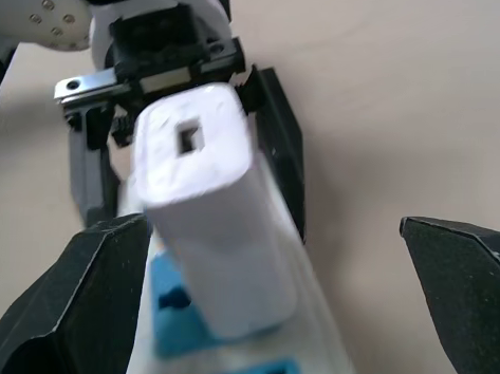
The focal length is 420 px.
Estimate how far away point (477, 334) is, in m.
0.074
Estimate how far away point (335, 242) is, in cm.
16.1
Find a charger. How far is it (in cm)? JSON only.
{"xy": [211, 208], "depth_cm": 9.4}
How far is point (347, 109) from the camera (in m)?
0.225
